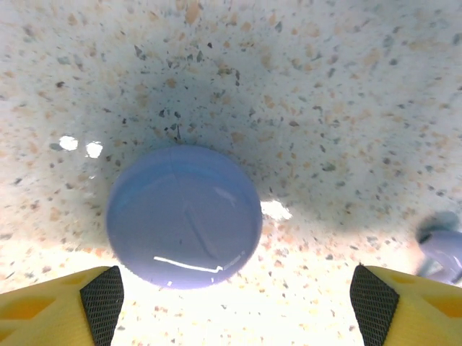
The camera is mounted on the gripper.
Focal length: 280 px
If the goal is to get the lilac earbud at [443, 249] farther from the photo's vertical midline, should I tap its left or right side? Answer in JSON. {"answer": "left"}
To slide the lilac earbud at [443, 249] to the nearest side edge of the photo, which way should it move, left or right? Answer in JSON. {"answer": "right"}
